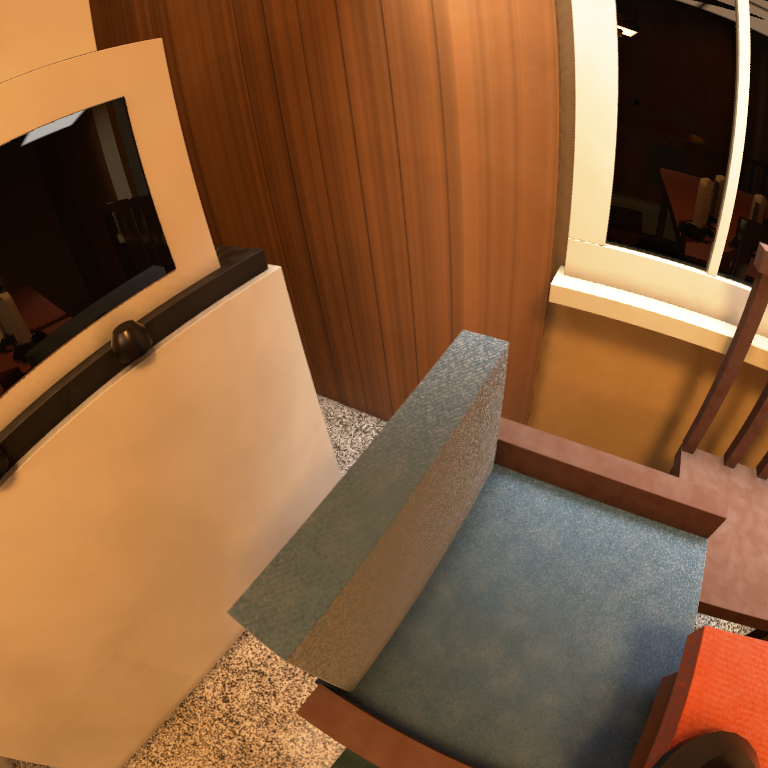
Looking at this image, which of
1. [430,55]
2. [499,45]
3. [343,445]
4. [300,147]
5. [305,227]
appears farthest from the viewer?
[343,445]

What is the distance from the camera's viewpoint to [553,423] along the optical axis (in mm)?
1270

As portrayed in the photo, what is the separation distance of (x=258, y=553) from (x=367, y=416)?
2.859ft

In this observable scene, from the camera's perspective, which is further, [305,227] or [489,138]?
[305,227]

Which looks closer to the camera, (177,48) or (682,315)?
(682,315)

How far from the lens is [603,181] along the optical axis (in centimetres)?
69.5

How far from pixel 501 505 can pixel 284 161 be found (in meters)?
1.21

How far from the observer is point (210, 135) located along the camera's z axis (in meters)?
1.25

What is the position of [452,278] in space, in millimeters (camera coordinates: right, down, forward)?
(199, -307, 1121)

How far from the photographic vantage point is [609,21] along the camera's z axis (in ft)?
1.50

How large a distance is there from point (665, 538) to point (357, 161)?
1.21 metres

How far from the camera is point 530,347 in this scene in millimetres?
1113

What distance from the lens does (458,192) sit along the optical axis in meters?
0.94

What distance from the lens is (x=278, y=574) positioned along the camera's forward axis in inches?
13.88

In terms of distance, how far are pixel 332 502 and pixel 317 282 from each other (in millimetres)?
1174

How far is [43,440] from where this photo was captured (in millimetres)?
491

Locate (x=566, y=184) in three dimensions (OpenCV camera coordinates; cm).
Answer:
(43.2, -47.2, 79.5)

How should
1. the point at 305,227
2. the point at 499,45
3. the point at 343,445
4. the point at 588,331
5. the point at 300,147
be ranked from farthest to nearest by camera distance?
the point at 343,445
the point at 305,227
the point at 300,147
the point at 588,331
the point at 499,45

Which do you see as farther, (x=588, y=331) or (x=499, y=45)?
(x=588, y=331)

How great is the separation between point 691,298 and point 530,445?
53.3cm

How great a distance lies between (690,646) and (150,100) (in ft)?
3.91

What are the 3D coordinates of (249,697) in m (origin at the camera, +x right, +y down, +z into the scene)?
(-0.415, 0.968, 0.917)

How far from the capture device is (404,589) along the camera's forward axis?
522 mm
